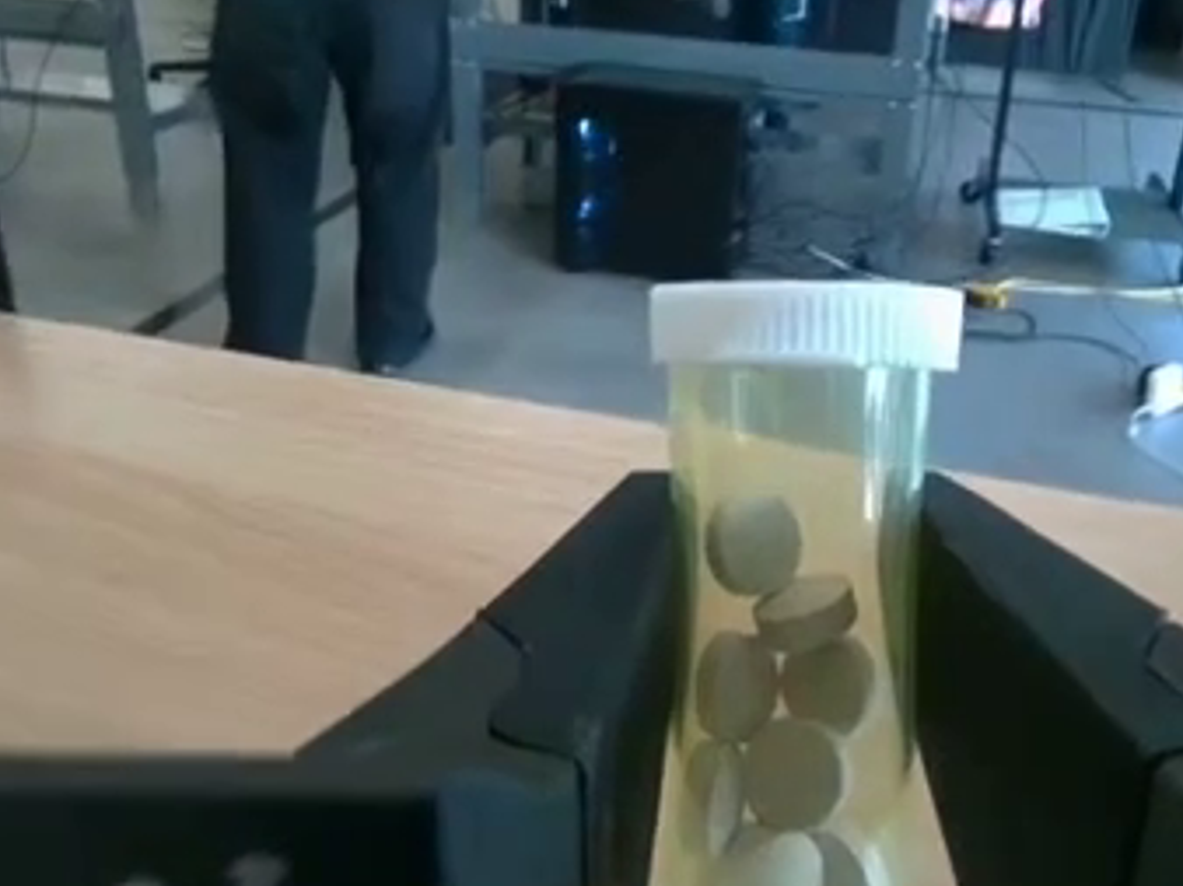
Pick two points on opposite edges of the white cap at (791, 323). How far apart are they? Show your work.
Physical size ≈ 2.8 cm
Endpoints: (652, 320), (959, 328)
Size in pixels = √((959 - 652)² + (328 - 320)²) = 307 px
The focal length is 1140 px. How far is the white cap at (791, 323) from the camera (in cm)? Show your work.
Depth = focal length · physical size / size in pixels = 1140 · 2.8 / 307 = 10.4 cm
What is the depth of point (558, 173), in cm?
302.6
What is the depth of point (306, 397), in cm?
25.4
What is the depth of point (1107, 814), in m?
0.066
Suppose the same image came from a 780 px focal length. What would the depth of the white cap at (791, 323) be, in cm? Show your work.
Depth = focal length · physical size / size in pixels = 780 · 2.8 / 307 = 7.1 cm
